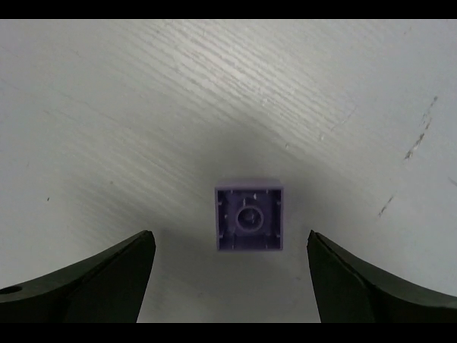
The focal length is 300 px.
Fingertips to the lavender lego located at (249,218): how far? 16mm
